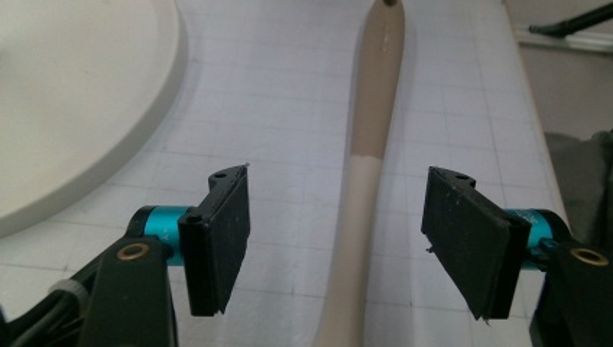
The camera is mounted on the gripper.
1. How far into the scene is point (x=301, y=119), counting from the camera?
Roughly 16.4 centimeters.
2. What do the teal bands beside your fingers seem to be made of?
Shiny coloured metal
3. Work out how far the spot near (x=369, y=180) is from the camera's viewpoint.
Approximately 15.1 centimeters.
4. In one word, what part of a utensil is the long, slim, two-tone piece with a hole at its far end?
Handle
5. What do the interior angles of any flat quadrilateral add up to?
They add up to 360 degrees.
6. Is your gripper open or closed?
Your gripper is open, with a gap between its two fingers.
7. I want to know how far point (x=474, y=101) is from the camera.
That's 17.3 centimeters.
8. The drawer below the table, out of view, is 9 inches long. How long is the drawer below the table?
9 inches
